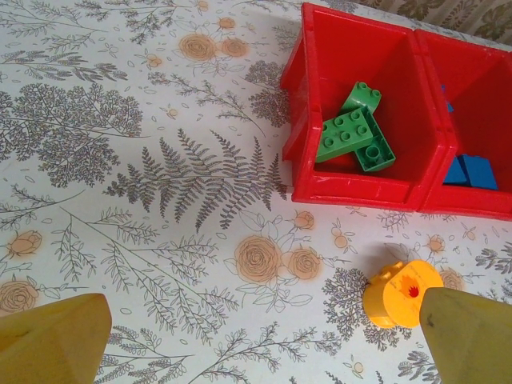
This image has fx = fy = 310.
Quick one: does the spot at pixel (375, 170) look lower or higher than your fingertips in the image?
Higher

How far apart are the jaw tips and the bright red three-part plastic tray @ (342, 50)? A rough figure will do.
Roughly 12 inches

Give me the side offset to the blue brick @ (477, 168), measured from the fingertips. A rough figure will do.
9 inches right

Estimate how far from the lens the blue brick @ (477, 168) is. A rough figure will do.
Roughly 12 inches

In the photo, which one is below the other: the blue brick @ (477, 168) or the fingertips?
The fingertips

